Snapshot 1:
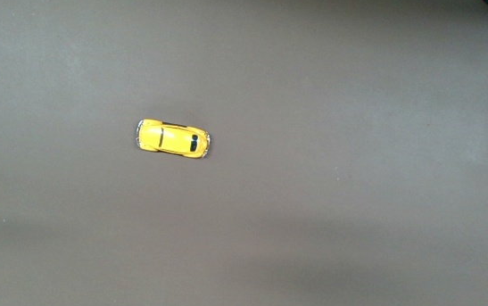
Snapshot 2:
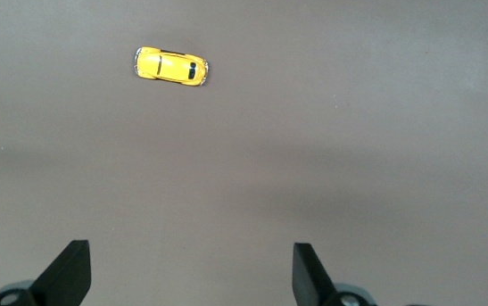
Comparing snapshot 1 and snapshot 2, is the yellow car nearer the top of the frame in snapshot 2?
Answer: yes
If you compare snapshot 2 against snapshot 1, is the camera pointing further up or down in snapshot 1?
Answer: up
